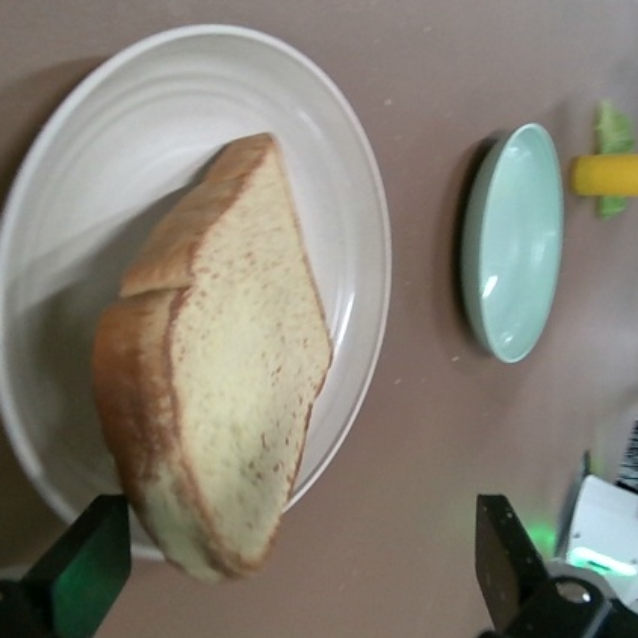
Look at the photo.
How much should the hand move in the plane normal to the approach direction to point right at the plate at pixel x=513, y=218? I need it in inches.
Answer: Right: 6.5 in, up: 3.5 in.
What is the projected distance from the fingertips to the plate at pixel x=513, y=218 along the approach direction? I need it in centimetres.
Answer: Around 37.4 cm.
